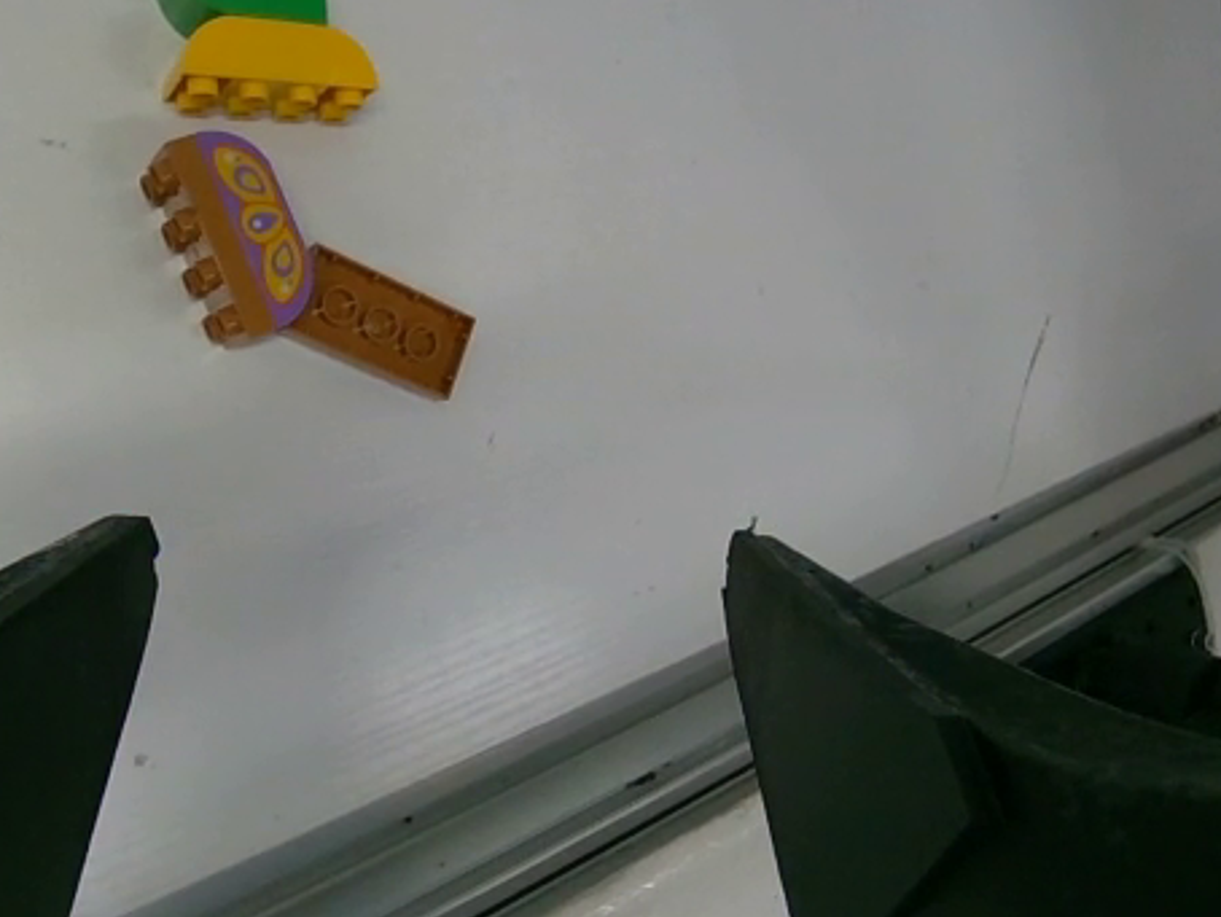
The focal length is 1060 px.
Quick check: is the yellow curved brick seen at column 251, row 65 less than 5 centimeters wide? Yes
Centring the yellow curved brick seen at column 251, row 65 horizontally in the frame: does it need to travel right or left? right
